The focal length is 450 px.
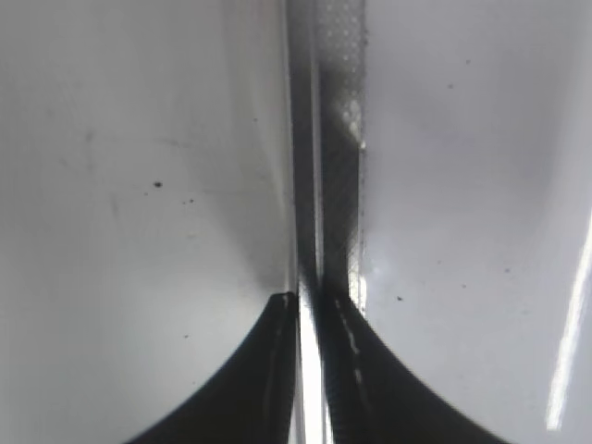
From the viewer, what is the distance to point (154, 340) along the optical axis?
0.120 meters

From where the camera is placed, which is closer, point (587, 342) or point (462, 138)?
point (462, 138)

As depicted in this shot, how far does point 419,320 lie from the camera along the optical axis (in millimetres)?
114

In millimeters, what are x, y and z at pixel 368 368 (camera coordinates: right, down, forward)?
(13, 29, 81)

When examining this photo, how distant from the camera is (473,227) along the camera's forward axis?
0.105m

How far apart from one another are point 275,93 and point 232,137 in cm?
1.3

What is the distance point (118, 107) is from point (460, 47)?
70mm

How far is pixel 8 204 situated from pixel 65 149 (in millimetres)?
20

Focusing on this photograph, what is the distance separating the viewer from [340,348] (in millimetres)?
89

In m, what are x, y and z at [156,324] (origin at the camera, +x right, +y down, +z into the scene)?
(-0.036, 0.030, 0.118)

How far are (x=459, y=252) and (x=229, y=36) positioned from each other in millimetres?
69

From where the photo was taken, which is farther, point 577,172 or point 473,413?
point 473,413

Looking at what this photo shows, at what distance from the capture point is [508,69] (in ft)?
0.304

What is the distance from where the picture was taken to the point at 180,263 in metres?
0.110

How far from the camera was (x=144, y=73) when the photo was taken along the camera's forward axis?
0.094m

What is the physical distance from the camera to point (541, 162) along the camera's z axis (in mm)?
102

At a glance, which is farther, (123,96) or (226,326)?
(226,326)

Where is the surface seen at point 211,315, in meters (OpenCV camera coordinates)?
(-0.022, 0.028, 0.117)

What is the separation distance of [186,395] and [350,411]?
7.1cm

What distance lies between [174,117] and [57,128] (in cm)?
2.5

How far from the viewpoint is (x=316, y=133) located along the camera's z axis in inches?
3.68
